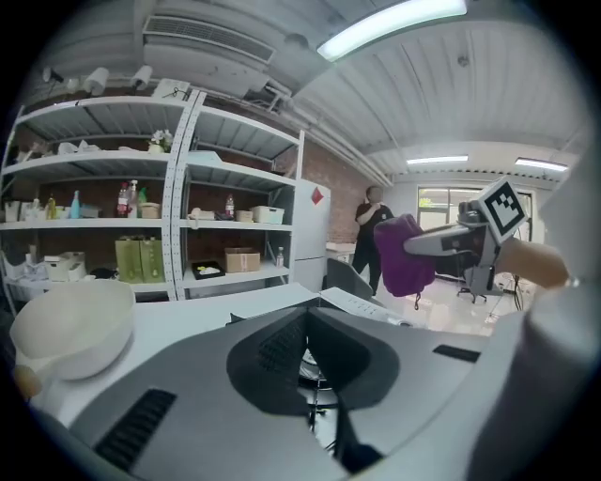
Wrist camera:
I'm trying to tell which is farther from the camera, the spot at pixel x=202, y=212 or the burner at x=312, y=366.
The spot at pixel x=202, y=212 is further.
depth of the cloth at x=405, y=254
Roughly 0.200m from the viewpoint.
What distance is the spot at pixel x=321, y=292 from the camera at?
I'd estimate 0.356m.
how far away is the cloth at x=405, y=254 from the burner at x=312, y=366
roughly 0.214m
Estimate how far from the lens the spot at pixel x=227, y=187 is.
Roughly 1.449m.
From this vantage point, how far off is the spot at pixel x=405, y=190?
Depth: 3.757m.
